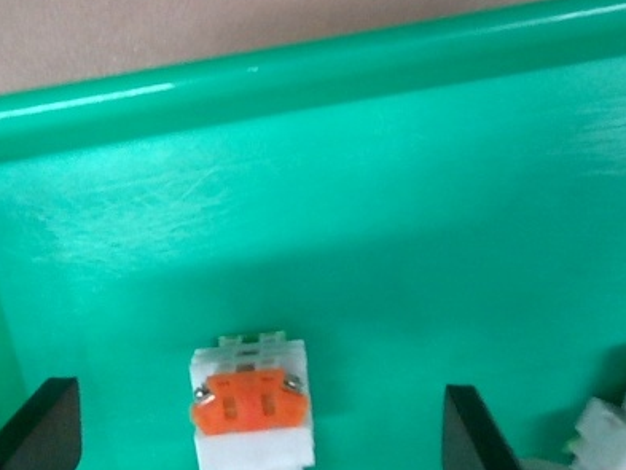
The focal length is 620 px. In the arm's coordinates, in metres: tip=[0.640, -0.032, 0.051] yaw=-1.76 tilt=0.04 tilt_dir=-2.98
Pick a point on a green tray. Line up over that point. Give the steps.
Green tray: at (499, 199)
Where the gripper would land: (266, 376)
Gap right in the image ~ 0.080 m
Gap up in the image ~ 0.050 m
Image right, in the arm's axes = (cos(yaw), sin(yaw)) = (cos(-1.76), sin(-1.76)) = (-0.188, -0.982)
Image up, in the arm's axes = (-sin(yaw), cos(yaw)) = (0.982, -0.188)
Move = gap right * image right + gap up * image up = 0.080 * (-0.188, -0.982) + 0.050 * (0.982, -0.188) = (0.034, -0.088) m
Goal = tip + move = (0.640, -0.032) + (0.034, -0.088) = (0.674, -0.120) m
Distance to move = sqrt(0.034**2 + (-0.088)**2) = 0.094 m
Lined up already (within 0.02 m)? 0.094 >= 0.02, so no
